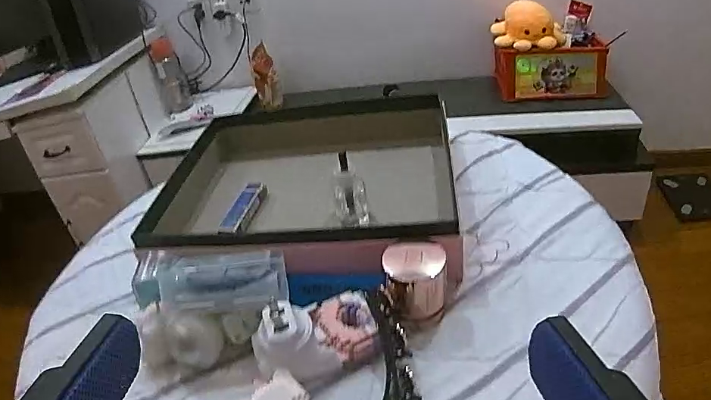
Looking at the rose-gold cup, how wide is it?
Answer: 3.9 cm
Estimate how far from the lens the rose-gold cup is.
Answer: 31.1 cm
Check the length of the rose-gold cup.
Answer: 5.6 cm
